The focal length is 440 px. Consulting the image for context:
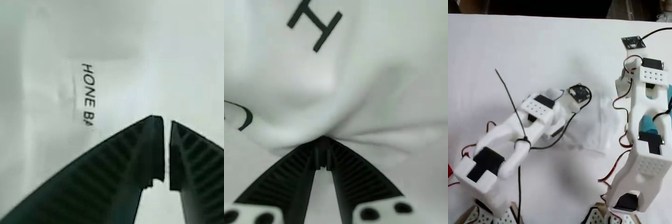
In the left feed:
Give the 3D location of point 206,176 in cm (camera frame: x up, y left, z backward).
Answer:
(-1.5, -2.2, -10.6)

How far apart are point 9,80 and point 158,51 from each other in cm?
5.4

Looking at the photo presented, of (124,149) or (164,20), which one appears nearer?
(124,149)

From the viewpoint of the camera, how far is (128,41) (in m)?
0.15

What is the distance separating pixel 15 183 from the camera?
7.13 inches

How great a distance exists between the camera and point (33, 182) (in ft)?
0.59

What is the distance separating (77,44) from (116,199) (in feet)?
0.24

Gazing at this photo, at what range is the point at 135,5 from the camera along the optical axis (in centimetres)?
14.9

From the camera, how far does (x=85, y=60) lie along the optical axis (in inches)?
6.27

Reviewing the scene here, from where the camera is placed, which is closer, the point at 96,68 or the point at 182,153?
the point at 182,153

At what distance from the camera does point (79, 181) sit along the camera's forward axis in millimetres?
106

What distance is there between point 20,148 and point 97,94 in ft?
0.12

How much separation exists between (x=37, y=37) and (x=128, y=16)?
33 millimetres

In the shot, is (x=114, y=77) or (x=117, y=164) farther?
(x=114, y=77)

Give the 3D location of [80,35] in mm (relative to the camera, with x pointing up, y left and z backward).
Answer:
(26, 11, -156)

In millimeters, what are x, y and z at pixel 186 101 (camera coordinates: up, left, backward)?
(4, -27, -159)

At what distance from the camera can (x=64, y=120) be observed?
0.553 feet

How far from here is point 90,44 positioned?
157 millimetres

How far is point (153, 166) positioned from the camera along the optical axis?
12.8 cm

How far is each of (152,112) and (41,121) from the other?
0.133 ft

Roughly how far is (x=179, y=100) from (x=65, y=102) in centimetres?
4.1
